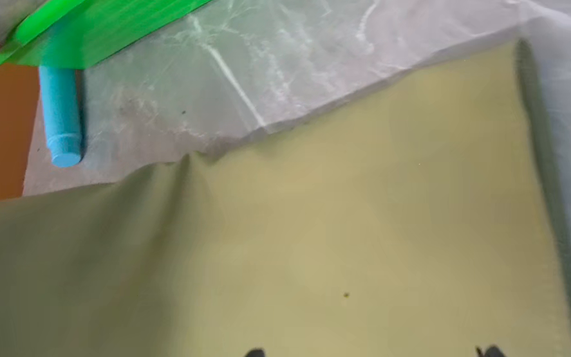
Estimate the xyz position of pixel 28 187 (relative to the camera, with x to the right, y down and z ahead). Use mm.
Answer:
(-314, 5, 628)

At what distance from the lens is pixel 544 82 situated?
0.160m

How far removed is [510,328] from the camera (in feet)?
0.528

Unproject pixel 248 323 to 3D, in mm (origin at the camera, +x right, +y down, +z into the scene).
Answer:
(-18, 76, 267)

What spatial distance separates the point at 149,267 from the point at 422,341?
0.176m

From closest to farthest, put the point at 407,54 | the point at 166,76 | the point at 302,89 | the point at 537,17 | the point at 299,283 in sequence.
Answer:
the point at 537,17 < the point at 407,54 < the point at 299,283 < the point at 302,89 < the point at 166,76

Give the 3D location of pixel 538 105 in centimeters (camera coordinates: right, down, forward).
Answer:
(10.4, -2.8, 16.1)

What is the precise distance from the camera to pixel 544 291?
153mm

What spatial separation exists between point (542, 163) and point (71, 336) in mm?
259

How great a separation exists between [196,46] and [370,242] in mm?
238

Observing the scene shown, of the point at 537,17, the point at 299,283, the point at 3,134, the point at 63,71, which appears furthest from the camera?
the point at 3,134

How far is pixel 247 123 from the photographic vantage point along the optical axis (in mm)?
308

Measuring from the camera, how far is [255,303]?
26.4cm

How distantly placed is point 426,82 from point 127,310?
0.215 metres

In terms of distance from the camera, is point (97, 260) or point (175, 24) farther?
point (175, 24)

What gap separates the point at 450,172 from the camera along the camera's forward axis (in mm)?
185

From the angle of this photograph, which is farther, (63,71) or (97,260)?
(63,71)

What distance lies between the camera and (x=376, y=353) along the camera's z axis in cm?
20.6

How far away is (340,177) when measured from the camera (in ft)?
0.742

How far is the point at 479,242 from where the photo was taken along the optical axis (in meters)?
0.173

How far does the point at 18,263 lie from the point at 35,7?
0.612ft

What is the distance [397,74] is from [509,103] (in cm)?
6.5

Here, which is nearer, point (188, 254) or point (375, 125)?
point (375, 125)
